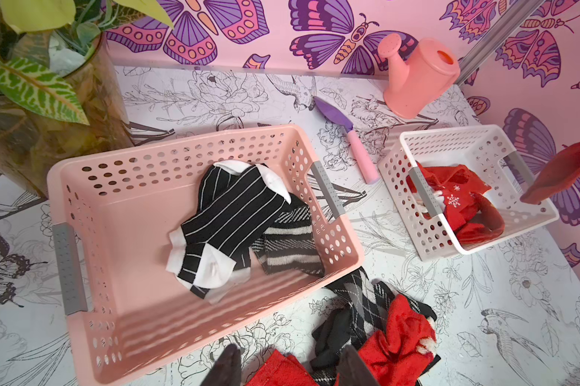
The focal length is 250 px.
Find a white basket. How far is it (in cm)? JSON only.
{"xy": [477, 147], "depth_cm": 56.7}
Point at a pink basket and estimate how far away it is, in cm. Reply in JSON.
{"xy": [124, 195], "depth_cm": 32.6}
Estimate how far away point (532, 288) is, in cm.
49.4
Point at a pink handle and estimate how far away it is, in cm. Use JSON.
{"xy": [366, 165], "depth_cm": 46.0}
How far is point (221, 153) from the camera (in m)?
0.35
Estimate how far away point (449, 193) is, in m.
0.48
